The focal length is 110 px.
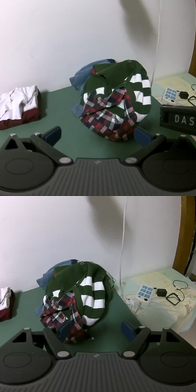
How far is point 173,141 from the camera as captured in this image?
0.08m

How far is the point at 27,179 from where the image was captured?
0.120 ft

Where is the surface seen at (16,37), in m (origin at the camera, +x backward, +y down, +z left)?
(-0.372, -0.289, 0.385)

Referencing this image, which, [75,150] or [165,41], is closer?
[75,150]

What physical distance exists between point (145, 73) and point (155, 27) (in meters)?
0.46

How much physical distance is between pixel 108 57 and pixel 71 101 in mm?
316

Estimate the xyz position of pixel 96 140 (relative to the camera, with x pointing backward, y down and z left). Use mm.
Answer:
(-344, 135, 3)

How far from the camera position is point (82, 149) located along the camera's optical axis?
0.32 meters

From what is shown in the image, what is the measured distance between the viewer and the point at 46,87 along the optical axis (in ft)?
1.92

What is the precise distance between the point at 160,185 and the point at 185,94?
82.7 centimetres

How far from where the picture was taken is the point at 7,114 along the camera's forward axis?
0.37 m

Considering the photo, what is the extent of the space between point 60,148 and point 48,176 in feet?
1.05

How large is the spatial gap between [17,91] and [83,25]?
17.56 inches

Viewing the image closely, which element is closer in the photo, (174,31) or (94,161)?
(94,161)

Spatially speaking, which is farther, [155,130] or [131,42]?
[131,42]

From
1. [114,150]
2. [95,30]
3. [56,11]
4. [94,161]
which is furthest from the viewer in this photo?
[95,30]

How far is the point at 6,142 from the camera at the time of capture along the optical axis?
6.7cm

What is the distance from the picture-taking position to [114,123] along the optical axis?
0.35 m

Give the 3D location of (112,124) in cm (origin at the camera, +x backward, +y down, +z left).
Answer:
(-35.3, 8.3, -4.5)

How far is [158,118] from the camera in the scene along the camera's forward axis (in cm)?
38.4

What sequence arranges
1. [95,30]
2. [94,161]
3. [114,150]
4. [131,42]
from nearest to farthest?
[94,161]
[114,150]
[95,30]
[131,42]

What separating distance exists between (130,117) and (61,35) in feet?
1.53

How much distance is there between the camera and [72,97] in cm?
53.7
